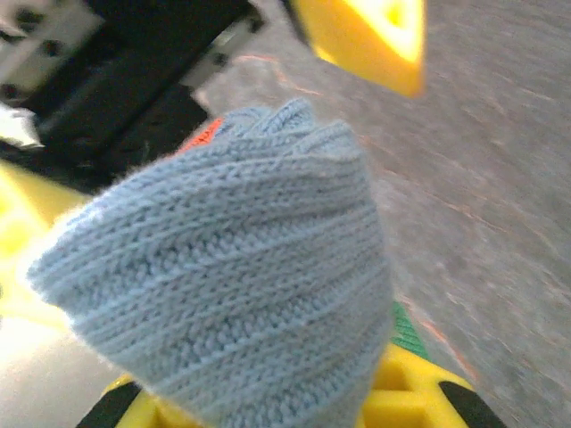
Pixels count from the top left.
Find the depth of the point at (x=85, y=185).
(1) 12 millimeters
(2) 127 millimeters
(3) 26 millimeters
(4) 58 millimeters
2
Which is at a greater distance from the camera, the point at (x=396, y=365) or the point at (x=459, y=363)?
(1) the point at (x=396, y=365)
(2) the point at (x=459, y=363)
2
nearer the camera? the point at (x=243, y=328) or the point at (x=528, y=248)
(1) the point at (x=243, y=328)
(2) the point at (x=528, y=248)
1
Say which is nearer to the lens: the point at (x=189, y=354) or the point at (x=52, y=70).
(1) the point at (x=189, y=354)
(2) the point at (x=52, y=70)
1
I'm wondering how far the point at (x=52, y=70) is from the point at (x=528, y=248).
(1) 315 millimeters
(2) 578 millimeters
1
